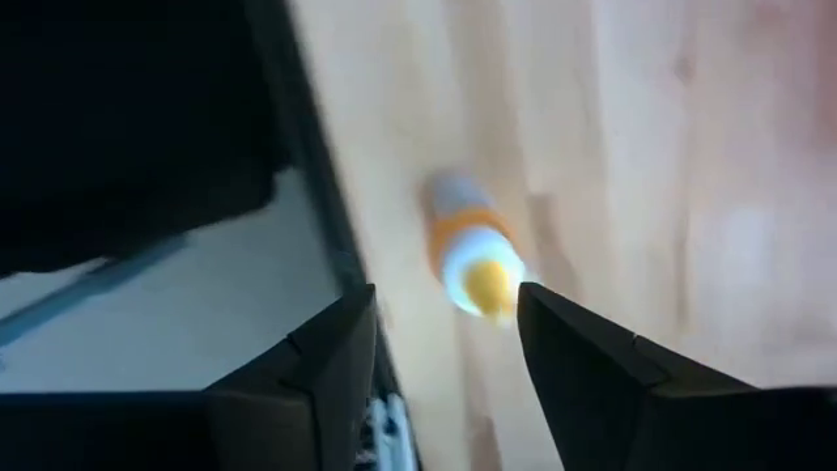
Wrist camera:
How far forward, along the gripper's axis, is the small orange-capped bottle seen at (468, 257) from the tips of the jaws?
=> 3.3 cm
